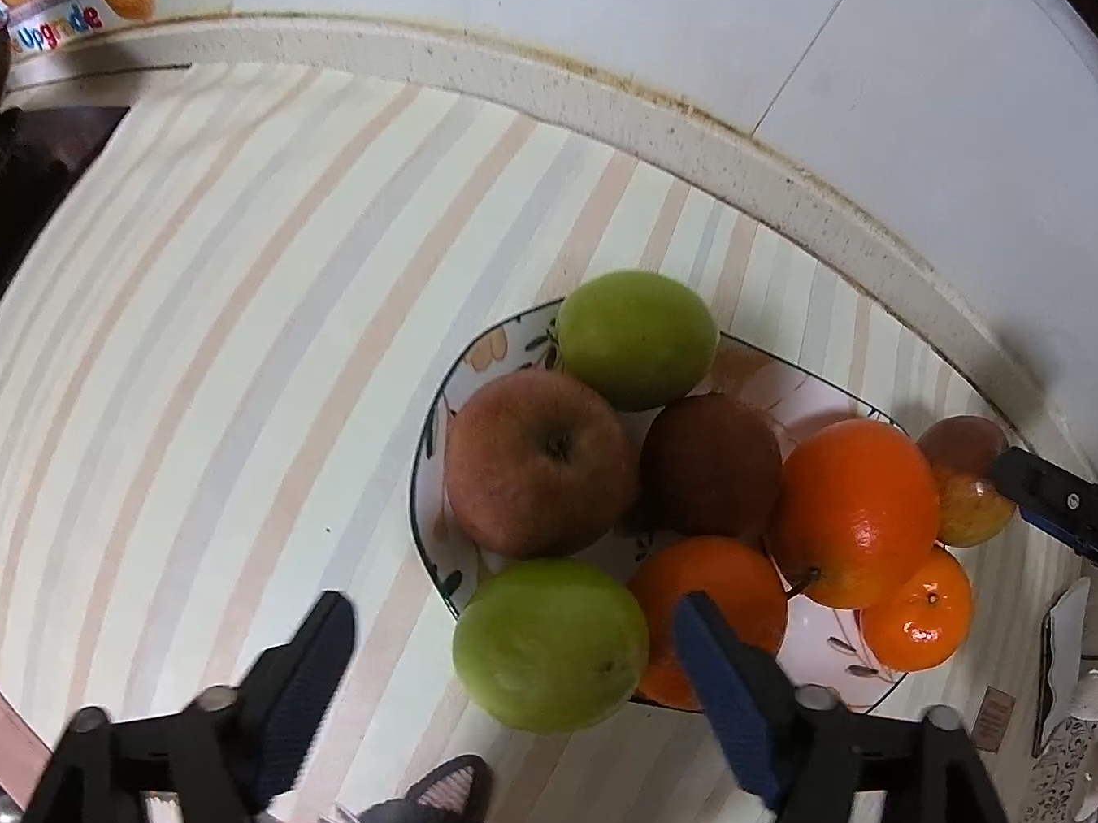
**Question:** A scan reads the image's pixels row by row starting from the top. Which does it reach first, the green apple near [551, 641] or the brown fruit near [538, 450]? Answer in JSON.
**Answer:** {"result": "the brown fruit"}

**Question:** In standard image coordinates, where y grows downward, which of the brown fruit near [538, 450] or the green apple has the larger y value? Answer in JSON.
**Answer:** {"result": "the green apple"}

